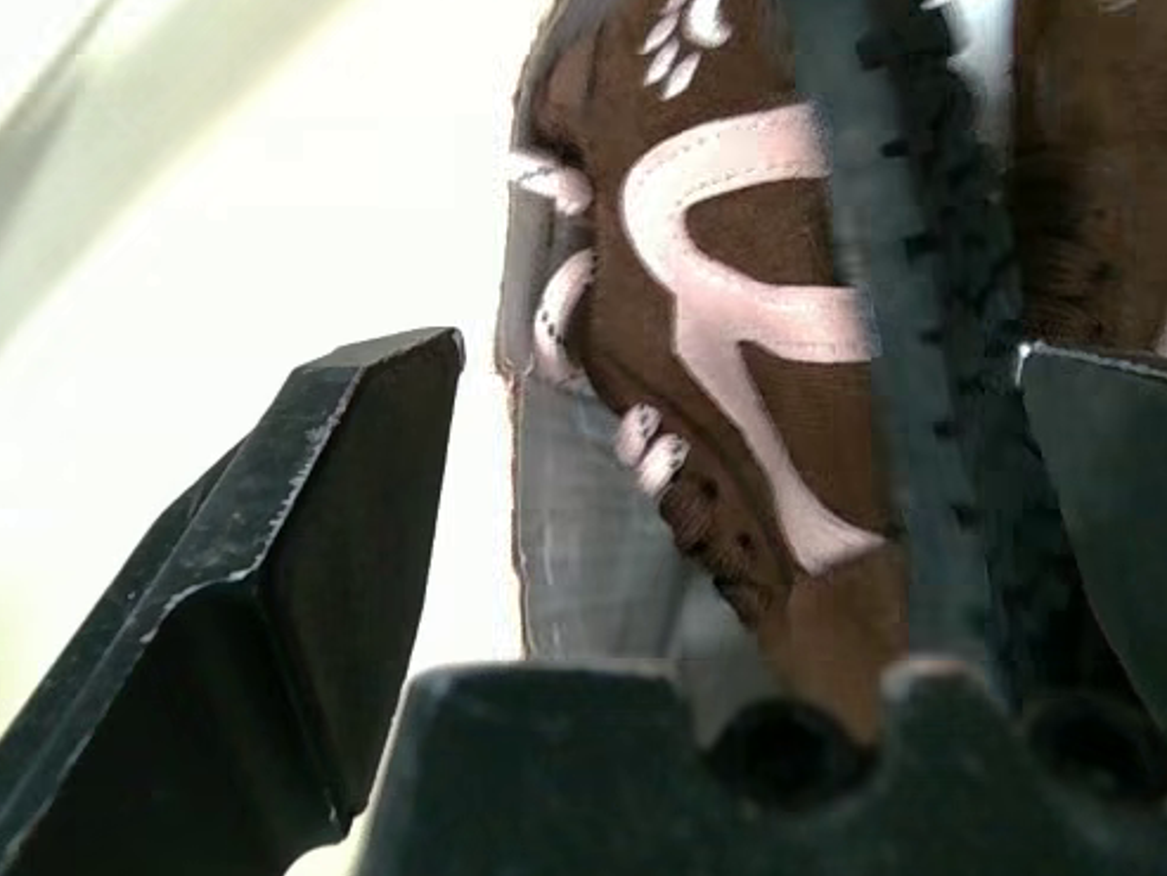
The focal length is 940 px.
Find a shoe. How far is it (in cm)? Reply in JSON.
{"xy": [737, 129], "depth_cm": 13.2}
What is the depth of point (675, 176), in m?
0.138
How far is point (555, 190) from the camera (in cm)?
15.1
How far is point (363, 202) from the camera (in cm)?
25.8
